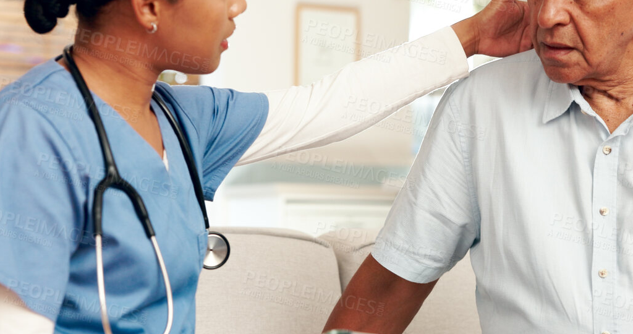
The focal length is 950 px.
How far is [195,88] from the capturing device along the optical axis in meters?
1.38

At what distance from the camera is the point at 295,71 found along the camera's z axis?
5.33m

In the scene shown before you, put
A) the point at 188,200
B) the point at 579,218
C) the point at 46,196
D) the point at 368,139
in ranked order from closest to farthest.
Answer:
the point at 46,196
the point at 188,200
the point at 579,218
the point at 368,139

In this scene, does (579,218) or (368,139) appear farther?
(368,139)

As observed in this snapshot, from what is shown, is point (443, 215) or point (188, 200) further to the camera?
point (443, 215)

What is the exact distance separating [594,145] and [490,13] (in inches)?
11.9

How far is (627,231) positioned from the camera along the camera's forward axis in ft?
4.64

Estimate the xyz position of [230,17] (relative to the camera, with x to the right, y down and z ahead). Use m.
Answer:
(-0.11, -0.19, 1.20)

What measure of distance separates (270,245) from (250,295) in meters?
0.12

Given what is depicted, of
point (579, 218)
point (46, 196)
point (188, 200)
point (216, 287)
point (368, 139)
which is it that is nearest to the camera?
point (46, 196)

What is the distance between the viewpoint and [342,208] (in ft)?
15.2

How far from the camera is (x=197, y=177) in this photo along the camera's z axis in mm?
1239

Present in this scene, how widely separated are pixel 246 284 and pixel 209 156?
0.52 meters

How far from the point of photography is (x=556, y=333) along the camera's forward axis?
1416mm

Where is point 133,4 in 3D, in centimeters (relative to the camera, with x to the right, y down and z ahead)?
(-21, -19, 112)

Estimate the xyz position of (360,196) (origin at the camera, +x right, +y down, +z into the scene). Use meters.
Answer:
(0.22, 0.15, 4.69)

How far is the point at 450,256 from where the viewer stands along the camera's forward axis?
159 centimetres

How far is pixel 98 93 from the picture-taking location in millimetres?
1138

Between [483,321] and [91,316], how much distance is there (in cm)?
70

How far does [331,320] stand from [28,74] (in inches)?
28.5

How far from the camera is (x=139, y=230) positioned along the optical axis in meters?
1.08

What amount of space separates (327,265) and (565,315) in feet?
2.04

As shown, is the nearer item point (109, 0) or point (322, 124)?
point (109, 0)
